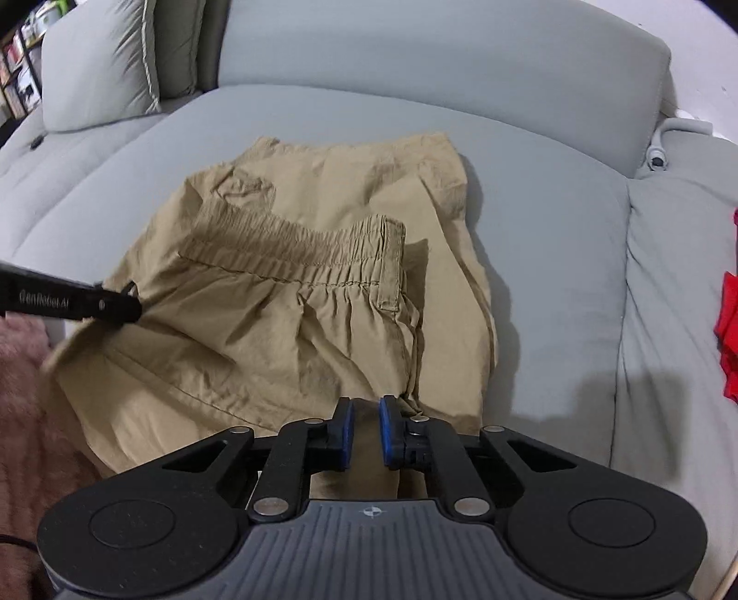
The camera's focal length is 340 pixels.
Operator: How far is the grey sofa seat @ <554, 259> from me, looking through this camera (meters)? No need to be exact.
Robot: 0.25 m.
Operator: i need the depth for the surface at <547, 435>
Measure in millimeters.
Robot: 174 mm.
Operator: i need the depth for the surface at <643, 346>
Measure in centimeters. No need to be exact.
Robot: 21 cm.
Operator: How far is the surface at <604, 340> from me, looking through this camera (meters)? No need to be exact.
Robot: 0.21 m.
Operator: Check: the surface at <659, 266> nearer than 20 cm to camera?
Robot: No.
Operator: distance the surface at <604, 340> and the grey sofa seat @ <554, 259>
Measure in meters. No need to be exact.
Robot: 0.08 m.
